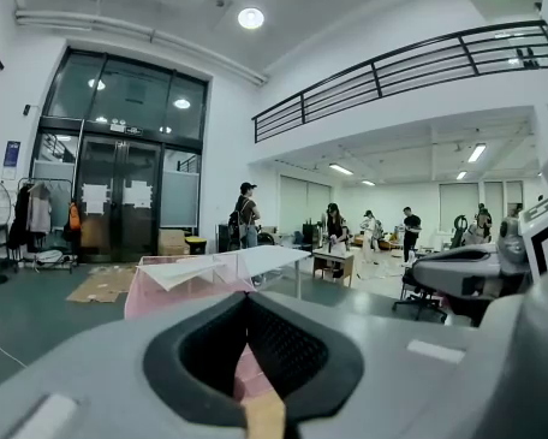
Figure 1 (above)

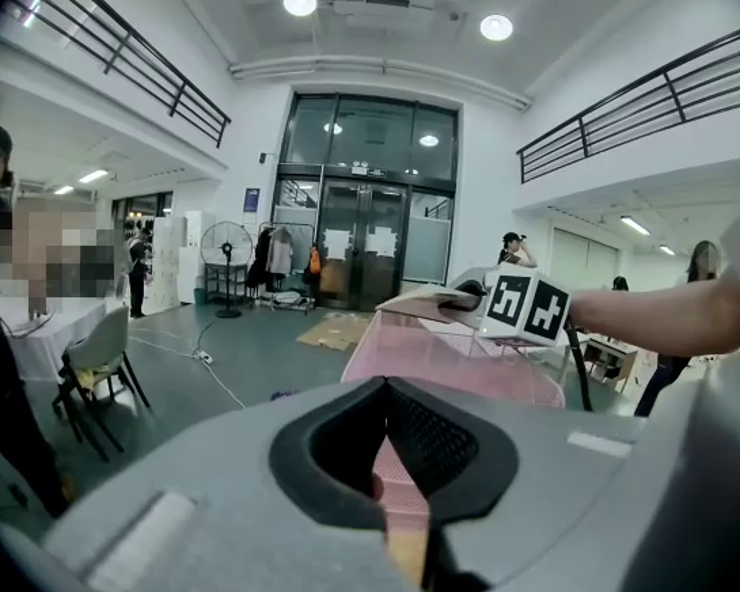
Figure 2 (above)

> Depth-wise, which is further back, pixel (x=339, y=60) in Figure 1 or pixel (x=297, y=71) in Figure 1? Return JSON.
{"value": "pixel (x=297, y=71) in Figure 1"}
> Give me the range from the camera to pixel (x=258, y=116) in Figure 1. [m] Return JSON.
{"value_m": 4.21}
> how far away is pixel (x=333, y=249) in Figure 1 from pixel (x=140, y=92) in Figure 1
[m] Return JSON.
{"value_m": 5.01}
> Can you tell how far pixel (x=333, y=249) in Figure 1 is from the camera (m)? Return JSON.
{"value_m": 3.17}
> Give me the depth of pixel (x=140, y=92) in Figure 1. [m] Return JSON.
{"value_m": 2.60}
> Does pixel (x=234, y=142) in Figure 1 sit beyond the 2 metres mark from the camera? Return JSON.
{"value": true}
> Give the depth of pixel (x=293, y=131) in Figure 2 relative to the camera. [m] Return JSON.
{"value_m": 3.23}
